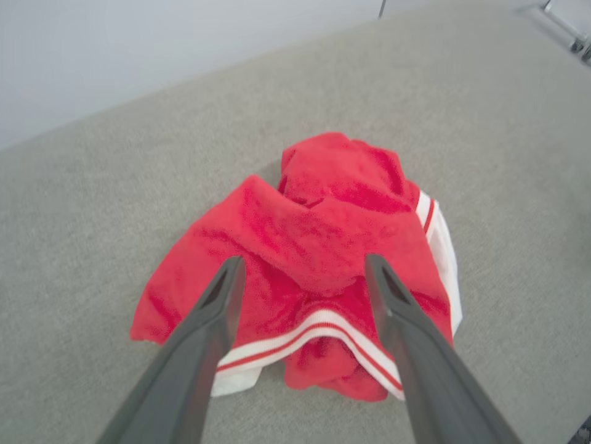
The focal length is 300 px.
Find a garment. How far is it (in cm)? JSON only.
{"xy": [345, 210], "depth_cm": 17.6}
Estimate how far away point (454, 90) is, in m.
0.353
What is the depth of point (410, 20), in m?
0.414
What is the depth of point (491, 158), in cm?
31.4
